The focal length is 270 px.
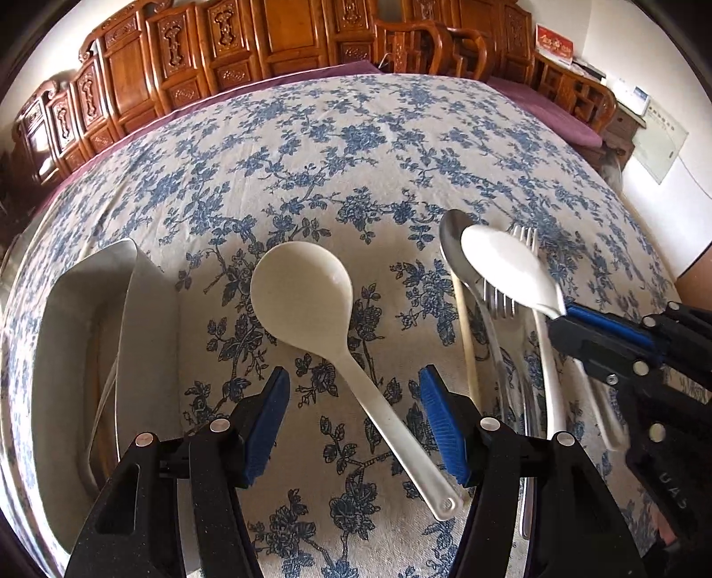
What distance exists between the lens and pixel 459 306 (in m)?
0.16

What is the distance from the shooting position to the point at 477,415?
81mm

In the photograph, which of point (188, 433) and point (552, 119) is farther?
point (552, 119)

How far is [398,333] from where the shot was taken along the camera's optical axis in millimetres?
152

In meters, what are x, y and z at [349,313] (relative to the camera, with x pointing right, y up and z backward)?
(-0.004, -0.006, -0.146)

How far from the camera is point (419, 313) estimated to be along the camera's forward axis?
158mm

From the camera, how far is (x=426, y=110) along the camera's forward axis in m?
0.30

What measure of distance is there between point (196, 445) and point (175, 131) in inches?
19.43

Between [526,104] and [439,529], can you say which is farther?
[526,104]

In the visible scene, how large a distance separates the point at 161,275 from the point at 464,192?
0.24 m

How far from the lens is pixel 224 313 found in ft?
0.53

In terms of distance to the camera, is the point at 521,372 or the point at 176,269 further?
the point at 176,269

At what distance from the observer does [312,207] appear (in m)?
0.20

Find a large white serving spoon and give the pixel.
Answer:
(303,293)

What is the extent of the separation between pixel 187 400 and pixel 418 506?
0.14 metres

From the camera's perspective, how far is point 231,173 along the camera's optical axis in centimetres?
23.4

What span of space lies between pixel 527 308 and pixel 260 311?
0.17 meters

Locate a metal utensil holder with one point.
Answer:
(86, 332)

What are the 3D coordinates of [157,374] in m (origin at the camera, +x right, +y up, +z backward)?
(-0.109, -0.039, -0.118)
